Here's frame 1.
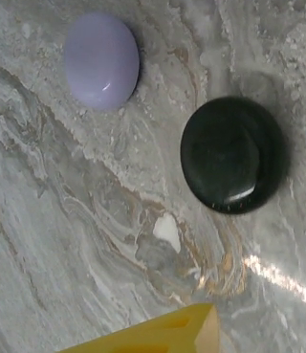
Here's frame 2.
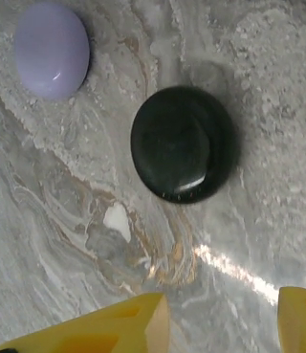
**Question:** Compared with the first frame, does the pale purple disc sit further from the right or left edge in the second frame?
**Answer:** Right.

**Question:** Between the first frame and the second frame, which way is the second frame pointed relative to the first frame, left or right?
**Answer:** Right.

